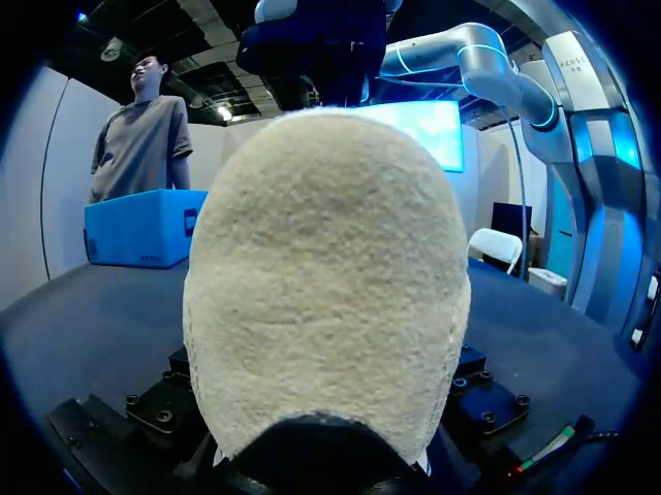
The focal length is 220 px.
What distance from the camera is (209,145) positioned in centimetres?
212.0

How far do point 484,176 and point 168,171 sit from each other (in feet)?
9.57

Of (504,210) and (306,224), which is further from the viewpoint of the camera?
(504,210)

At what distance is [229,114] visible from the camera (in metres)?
3.90

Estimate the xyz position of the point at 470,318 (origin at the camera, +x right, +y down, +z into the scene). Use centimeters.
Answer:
(15.2, 7.1, 19.2)

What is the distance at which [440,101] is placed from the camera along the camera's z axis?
4.476ft

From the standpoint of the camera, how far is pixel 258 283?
0.04 meters

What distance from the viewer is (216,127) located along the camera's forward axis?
214.7cm

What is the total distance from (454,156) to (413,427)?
1.89m

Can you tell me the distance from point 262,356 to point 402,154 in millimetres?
54

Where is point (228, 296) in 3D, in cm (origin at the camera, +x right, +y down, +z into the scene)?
(-2.1, 0.9, 4.3)

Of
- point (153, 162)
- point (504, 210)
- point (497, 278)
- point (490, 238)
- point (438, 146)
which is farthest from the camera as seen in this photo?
point (504, 210)

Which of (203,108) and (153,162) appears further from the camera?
(203,108)

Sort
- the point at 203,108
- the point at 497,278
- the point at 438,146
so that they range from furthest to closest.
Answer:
1. the point at 203,108
2. the point at 438,146
3. the point at 497,278

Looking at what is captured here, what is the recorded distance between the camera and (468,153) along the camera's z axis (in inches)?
75.53

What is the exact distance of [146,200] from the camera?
274 millimetres

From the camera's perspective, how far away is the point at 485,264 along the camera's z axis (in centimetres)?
38.7

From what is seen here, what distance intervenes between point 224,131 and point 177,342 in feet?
9.68

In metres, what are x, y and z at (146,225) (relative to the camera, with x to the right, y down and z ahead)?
(-0.326, -0.048, 0.287)

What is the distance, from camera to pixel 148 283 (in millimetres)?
246

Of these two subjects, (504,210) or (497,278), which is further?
(504,210)

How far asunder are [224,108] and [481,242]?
17.385ft

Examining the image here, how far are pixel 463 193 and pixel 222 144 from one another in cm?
291.6
